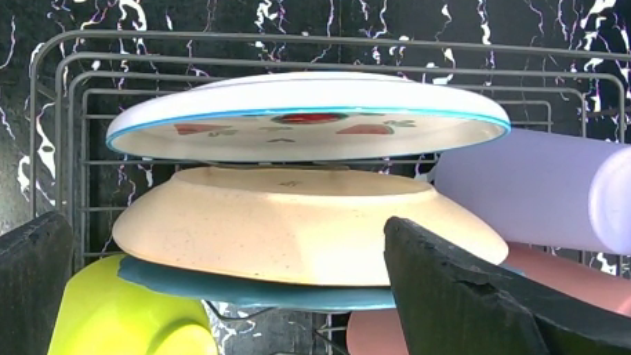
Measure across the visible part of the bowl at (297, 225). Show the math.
Real span ≈ 17.4 cm
Opposite edges: (118, 219), (494, 233)
Span in the image = √((494 − 118)² + (233 − 219)²) = 376 px
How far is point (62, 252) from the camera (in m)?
0.141
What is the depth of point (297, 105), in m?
0.192
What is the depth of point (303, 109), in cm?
19.2
